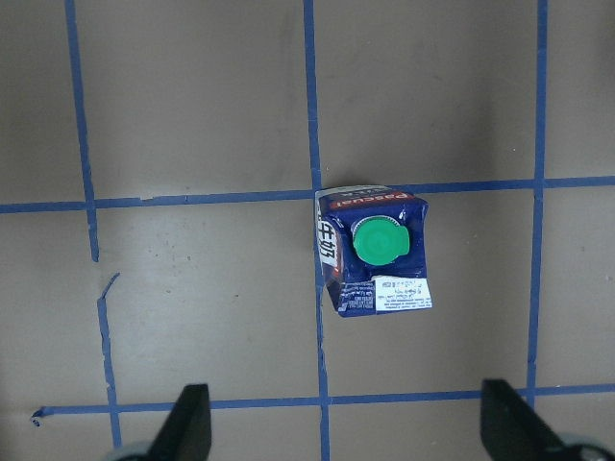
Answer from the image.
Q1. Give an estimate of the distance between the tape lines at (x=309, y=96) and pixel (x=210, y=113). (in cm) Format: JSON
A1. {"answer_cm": 10.5}

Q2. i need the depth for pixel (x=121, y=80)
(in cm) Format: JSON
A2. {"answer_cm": 46.5}

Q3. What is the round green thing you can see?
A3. It looks like a green cap on top of a carton-like package.

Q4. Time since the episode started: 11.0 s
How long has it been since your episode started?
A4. It has been 11.0 seconds since the episode started.

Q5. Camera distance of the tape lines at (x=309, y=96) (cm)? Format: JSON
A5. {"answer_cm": 46.7}

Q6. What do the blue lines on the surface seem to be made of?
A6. They seem to be made of strips of tape.

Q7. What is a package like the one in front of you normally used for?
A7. It is normally used for holding a drink or other liquid.

